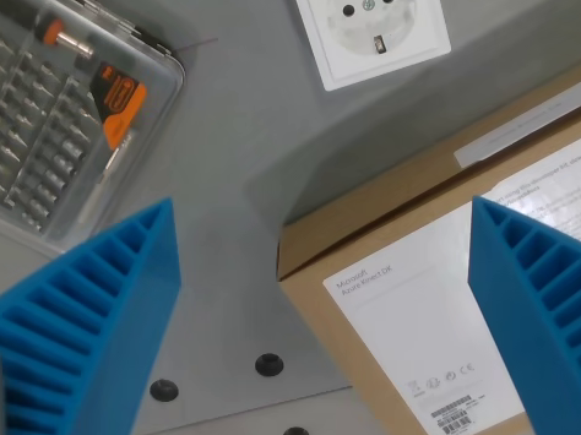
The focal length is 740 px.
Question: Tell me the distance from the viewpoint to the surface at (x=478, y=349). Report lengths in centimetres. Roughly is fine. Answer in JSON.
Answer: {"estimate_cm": 39}

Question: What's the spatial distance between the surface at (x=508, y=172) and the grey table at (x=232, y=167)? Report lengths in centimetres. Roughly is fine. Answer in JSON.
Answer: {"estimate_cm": 15}

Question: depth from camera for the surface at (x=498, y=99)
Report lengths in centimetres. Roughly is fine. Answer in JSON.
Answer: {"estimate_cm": 39}

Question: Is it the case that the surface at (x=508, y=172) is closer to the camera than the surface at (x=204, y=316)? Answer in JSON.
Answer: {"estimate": true}

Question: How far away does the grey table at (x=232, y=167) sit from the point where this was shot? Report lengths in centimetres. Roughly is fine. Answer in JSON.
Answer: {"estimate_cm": 41}

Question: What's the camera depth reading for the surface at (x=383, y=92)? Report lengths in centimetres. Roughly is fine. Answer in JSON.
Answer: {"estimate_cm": 39}

